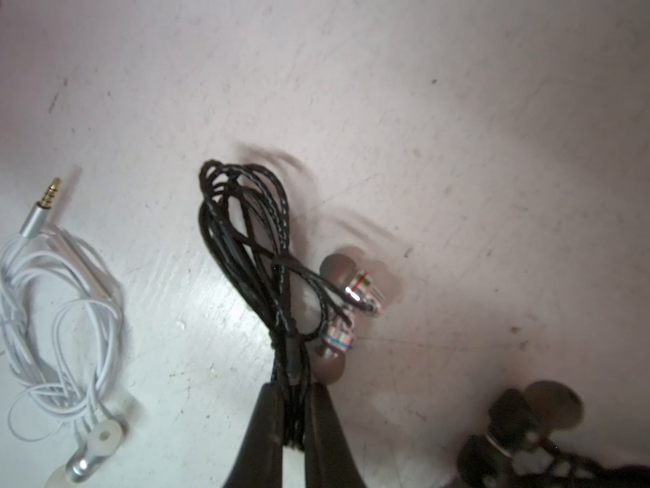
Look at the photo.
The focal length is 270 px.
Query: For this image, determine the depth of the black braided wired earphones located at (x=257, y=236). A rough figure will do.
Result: 0.10 meters
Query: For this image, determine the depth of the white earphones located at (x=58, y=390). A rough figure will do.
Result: 0.12 meters
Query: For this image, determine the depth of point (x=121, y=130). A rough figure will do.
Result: 0.11 meters
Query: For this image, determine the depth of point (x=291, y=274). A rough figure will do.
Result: 0.10 meters
